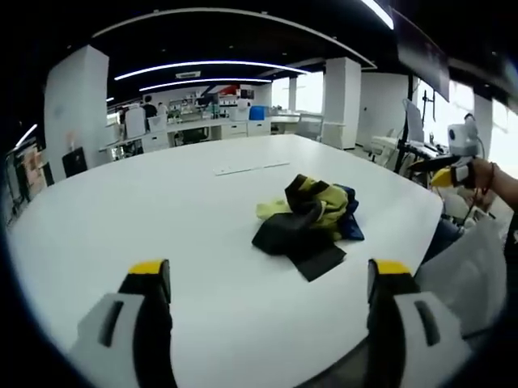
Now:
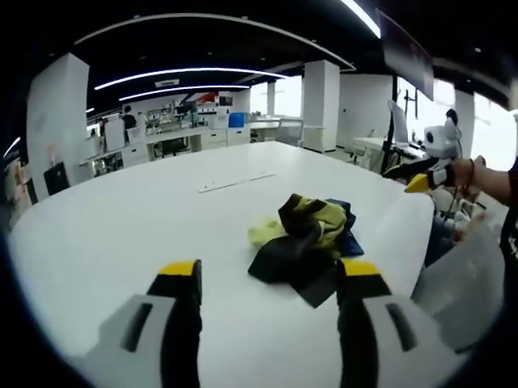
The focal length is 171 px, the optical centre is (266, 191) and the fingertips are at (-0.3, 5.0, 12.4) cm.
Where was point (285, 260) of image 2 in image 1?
[286, 234]
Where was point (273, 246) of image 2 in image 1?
[276, 220]
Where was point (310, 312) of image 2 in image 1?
[305, 285]
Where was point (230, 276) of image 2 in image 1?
[235, 246]
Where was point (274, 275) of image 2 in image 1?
[275, 248]
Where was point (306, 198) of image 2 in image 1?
[310, 179]
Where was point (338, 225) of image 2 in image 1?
[339, 207]
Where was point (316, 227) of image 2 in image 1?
[316, 205]
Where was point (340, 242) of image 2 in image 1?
[341, 224]
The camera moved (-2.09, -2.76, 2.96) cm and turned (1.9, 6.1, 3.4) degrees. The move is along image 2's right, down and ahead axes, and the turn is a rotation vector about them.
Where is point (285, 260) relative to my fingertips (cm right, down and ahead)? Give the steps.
Same point in image 1: (286, 234)
Lens distortion: too large to triangulate
Depth by eye ≈ 23.2 cm
Right of the camera ≈ 2.8 cm
Down from the camera ≈ 10.0 cm
Offset = (right, down, depth) - fingertips = (2.8, 10.0, 23.2) - (-0.3, 5.0, 12.4) = (3.1, 5.0, 10.8) cm
Would closing now pinch that exact spot? no
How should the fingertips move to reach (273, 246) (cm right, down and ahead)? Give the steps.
Same point in image 1: (276, 220)
Lens distortion: too large to triangulate
Depth by eye ≈ 25.3 cm
Right of the camera ≈ 1.0 cm
Down from the camera ≈ 8.6 cm
Offset = (right, down, depth) - fingertips = (1.0, 8.6, 25.3) - (-0.3, 5.0, 12.4) = (1.3, 3.6, 12.9) cm
Would closing now pinch that exact spot? no
